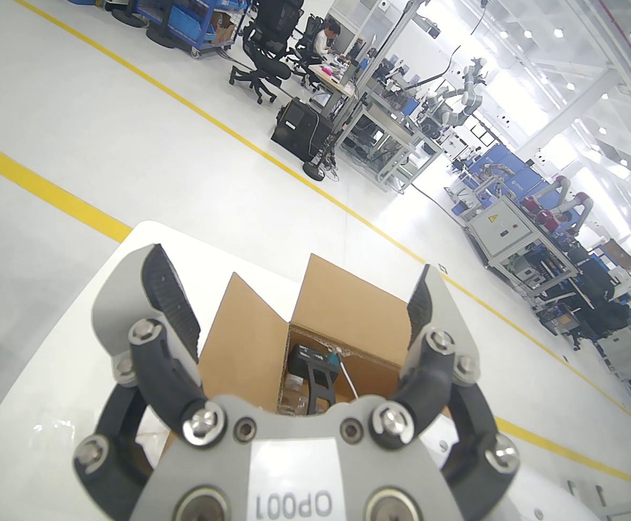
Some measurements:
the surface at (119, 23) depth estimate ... 2.17 metres
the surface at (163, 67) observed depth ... 2.13 metres
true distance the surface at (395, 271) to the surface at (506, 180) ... 4.72 metres
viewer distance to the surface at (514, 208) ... 4.12 metres
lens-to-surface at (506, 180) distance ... 5.27 metres
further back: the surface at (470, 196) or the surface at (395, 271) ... the surface at (470, 196)
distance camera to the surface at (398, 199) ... 3.70 metres
